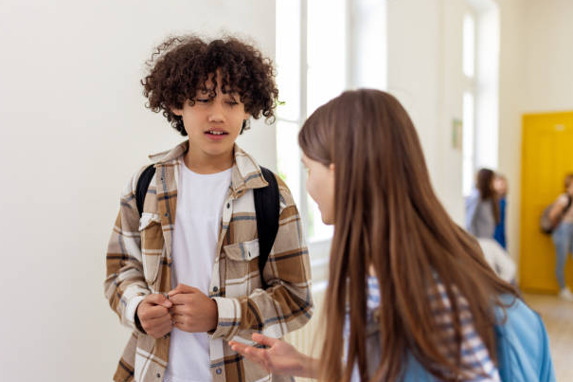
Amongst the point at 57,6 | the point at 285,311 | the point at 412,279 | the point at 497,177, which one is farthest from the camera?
the point at 497,177

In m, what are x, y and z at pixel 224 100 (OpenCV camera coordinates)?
(-0.16, -0.23, 1.17)

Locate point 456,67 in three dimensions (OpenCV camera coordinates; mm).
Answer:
(1526, -1102, 4154)

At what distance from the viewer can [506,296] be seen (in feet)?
2.78

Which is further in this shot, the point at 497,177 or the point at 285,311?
the point at 497,177

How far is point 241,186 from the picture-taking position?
1.17 m

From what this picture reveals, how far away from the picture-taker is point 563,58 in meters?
6.15

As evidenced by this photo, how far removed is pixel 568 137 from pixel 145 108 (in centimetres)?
620

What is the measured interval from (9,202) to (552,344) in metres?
4.50

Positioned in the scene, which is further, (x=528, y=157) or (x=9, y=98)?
(x=528, y=157)

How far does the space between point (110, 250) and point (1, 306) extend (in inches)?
14.2

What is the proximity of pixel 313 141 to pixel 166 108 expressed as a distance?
1.90ft

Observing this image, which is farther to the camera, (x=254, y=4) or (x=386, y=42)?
(x=386, y=42)

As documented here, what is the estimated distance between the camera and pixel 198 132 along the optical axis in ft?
3.84

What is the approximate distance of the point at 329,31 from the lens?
3211mm

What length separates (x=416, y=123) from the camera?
3.57 meters

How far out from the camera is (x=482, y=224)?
15.0 feet

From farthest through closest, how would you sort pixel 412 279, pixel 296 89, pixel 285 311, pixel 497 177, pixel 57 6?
pixel 497 177
pixel 296 89
pixel 57 6
pixel 285 311
pixel 412 279

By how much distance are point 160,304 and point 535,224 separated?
6519 mm

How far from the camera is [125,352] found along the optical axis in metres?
1.19

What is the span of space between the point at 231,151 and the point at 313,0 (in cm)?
216

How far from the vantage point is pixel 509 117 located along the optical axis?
239 inches

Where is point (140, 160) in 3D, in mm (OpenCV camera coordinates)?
(-513, -106, 1627)
